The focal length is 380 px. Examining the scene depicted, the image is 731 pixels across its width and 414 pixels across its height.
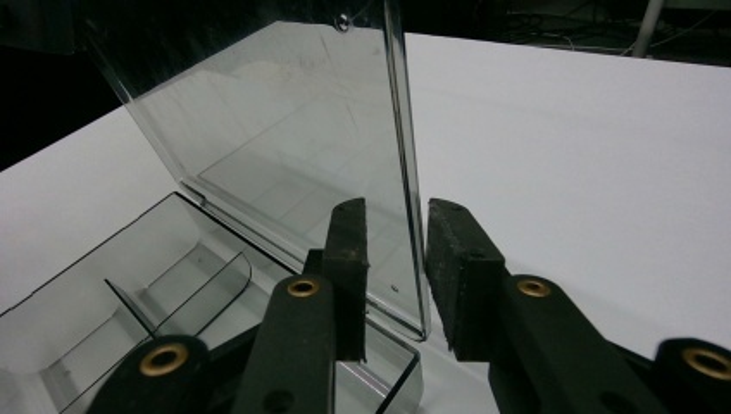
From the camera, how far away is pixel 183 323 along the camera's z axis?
19.6 cm

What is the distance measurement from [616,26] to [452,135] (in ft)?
6.286

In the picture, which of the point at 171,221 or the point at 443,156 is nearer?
the point at 171,221

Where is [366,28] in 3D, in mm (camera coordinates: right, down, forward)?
(0, -30, 63)

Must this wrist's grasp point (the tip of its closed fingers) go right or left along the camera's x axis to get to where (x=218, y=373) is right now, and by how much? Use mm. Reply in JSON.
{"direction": "left", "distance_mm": 30}

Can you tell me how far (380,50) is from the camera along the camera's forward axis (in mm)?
64

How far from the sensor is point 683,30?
1563 millimetres

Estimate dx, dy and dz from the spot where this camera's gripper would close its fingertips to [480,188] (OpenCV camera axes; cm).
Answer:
(6.7, -1.8, 13.5)

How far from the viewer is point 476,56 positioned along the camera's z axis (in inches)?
14.99

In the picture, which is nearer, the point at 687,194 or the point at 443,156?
the point at 687,194

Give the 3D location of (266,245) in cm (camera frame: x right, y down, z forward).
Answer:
(-4.8, 1.9, 18.1)

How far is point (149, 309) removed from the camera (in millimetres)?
223

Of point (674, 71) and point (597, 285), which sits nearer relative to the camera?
point (597, 285)

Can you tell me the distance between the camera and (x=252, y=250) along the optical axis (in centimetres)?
19.1

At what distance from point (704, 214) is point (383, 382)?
196 millimetres

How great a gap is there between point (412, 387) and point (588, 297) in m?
0.105

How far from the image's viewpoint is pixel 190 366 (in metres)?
0.051

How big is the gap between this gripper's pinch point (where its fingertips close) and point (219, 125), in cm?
7.7

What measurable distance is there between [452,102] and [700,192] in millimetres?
182

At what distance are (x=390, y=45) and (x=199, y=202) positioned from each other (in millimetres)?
186

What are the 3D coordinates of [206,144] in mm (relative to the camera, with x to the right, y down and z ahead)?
(-71, -28, 167)

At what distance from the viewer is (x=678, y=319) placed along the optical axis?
0.168m

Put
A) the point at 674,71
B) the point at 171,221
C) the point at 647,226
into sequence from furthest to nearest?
the point at 674,71 → the point at 171,221 → the point at 647,226

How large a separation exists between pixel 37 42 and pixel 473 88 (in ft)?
0.978

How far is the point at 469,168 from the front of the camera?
264 mm

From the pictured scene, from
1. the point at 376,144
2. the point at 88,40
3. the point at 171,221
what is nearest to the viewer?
the point at 376,144

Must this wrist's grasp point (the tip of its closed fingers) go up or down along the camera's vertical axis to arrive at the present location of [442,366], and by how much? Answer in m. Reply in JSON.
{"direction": "down", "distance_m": 0.067}
